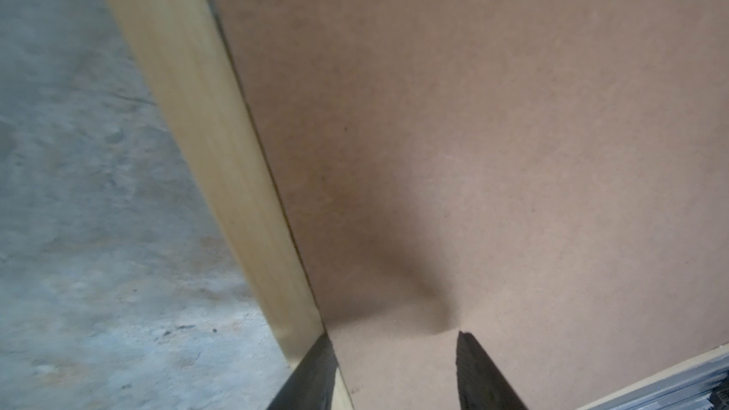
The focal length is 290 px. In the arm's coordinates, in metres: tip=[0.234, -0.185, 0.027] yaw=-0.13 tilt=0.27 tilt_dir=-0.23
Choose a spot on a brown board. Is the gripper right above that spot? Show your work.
Brown board: at (533, 90)
Spot straight below the gripper: (385, 311)
Gap right in the image: about 0.038 m
Gap up in the image: about 0.075 m
Image right, in the arm's axes = (cos(yaw), sin(yaw)) = (cos(-0.13), sin(-0.13)) = (0.992, -0.130)
Image up, in the arm's axes = (-sin(yaw), cos(yaw)) = (0.130, 0.992)
Move = gap right * image right + gap up * image up = 0.038 * (0.992, -0.130) + 0.075 * (0.130, 0.992) = (0.047, 0.069) m
Goal = tip + move = (0.234, -0.185) + (0.047, 0.069) = (0.281, -0.116) m
Distance to move = sqrt(0.047^2 + 0.069^2) = 0.083 m
Lined up (within 0.02 m)? 0.083 >= 0.02, so no
